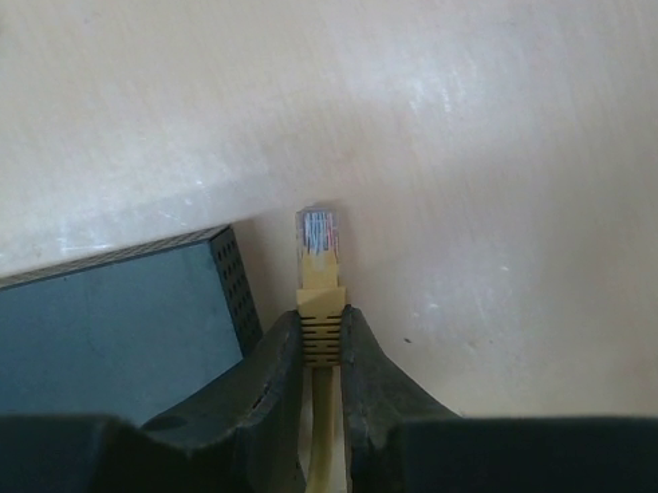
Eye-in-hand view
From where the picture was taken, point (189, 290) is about 12.7 cm away.
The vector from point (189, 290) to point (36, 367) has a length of 4.6 cm.
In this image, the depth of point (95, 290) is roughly 12.9 cm.
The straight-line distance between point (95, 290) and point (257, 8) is 8.2 cm.
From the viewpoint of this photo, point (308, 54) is 13.9 cm away.
